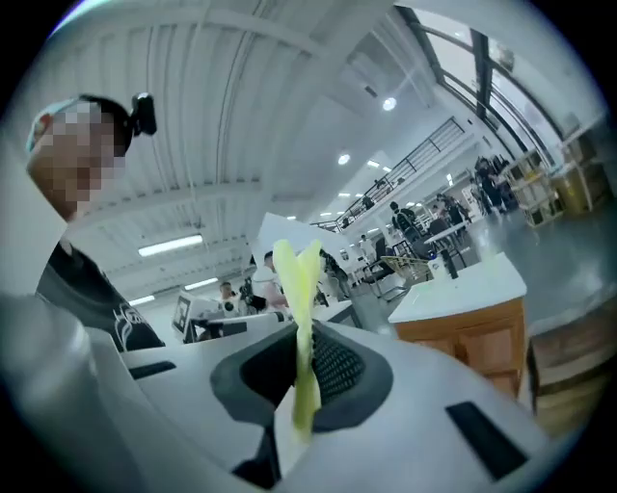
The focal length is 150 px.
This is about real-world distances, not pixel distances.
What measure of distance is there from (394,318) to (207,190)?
8.260 ft

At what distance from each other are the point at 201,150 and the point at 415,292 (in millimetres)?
2451

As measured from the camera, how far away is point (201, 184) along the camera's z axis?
5.675 feet

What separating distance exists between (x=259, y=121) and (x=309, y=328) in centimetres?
203.5

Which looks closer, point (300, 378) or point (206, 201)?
point (300, 378)

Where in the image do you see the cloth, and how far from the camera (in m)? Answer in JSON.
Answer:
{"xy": [301, 288], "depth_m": 0.095}

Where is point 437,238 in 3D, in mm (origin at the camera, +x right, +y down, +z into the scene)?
(1210, -106, 1101)

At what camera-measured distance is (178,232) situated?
89.97 inches

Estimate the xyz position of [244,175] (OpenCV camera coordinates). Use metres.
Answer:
(-0.974, -1.141, 2.009)

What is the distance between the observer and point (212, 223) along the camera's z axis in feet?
8.70

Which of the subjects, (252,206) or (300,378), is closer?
(300,378)

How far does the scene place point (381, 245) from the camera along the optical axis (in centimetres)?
237.3

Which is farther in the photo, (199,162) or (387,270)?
(387,270)

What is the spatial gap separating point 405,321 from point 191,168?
2.54 meters

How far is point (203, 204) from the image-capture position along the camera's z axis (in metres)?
2.09

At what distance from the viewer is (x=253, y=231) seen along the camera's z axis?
349.8cm

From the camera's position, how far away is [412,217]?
316.0cm

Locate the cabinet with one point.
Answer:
(471,337)

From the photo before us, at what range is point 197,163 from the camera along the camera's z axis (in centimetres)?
141.6
